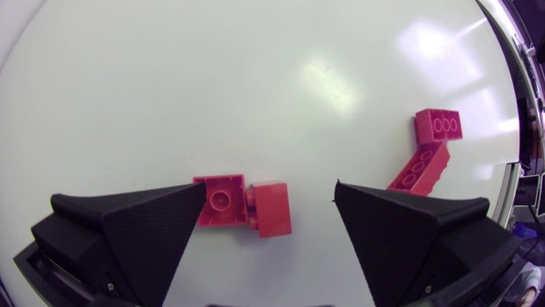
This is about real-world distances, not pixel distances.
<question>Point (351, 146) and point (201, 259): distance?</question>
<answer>Estimated: 0.146 m.</answer>
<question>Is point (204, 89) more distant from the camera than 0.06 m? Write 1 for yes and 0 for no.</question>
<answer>1</answer>
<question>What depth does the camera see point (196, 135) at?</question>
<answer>0.144 m from the camera.</answer>
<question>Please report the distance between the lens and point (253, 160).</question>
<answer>Maybe 0.148 m.</answer>
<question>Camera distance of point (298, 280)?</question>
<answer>About 0.146 m from the camera.</answer>
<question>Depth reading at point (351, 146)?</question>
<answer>0.158 m.</answer>
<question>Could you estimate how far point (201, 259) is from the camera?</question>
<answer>It's roughly 0.138 m from the lens.</answer>
